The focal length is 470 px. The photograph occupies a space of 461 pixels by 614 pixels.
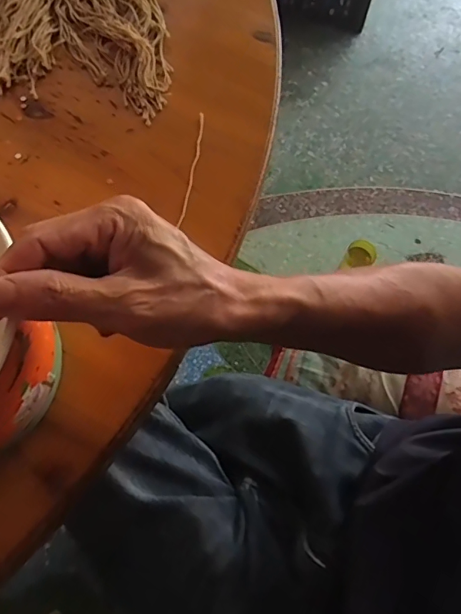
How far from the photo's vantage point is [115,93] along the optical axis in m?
0.432

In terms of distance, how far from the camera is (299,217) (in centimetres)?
124.9

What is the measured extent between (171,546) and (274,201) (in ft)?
3.243

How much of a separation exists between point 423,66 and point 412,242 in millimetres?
655

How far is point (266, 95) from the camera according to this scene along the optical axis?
1.446 ft

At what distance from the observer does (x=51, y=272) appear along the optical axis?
22.4 cm

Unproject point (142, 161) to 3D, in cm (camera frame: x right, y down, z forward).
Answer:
(-8.2, -13.5, 41.6)

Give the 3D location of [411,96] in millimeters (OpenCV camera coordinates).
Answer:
(574, -670, 1373)

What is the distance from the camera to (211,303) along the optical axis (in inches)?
9.62

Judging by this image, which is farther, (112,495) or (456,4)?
(456,4)

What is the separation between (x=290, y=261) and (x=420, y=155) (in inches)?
21.53

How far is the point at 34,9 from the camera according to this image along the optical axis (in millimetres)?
448

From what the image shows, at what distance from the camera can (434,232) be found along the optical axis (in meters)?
1.236

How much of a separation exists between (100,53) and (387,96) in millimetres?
1206

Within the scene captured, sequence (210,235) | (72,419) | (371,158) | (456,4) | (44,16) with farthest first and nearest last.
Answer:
(456,4) > (371,158) > (44,16) > (210,235) > (72,419)

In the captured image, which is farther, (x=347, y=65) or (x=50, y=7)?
(x=347, y=65)

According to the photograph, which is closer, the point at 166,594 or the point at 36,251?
the point at 36,251

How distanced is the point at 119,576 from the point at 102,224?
1.027 ft

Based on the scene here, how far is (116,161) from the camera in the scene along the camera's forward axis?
41.4 centimetres

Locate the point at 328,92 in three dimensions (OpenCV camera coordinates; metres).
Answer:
(0.304, -0.667, 1.350)

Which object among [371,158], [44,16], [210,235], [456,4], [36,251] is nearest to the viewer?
[36,251]

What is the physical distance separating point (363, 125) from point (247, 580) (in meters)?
1.282

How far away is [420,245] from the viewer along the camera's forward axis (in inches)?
48.11
